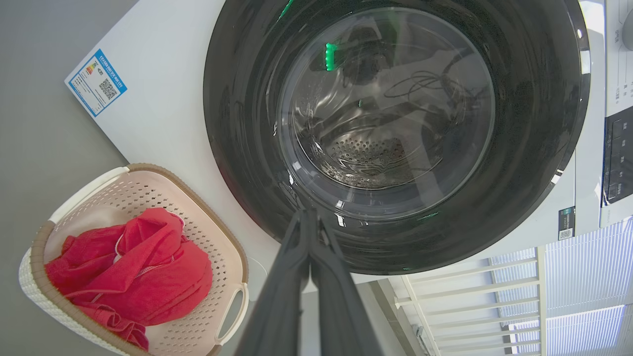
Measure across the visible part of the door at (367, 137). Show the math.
True size: about 46.3 cm
Edges: (208, 137), (578, 137)
Size in the image = 578 - 208 = 370 px
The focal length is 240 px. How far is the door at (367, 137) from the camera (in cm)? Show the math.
Distance from the camera = focal length * true size / size in the image = 240 * 46.3 / 370 = 30.0 cm
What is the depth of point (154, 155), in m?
0.418
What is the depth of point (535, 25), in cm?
23.4
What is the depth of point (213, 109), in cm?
32.0
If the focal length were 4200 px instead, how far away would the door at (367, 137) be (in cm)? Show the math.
Distance from the camera = focal length * true size / size in the image = 4200 * 46.3 / 370 = 525.6 cm
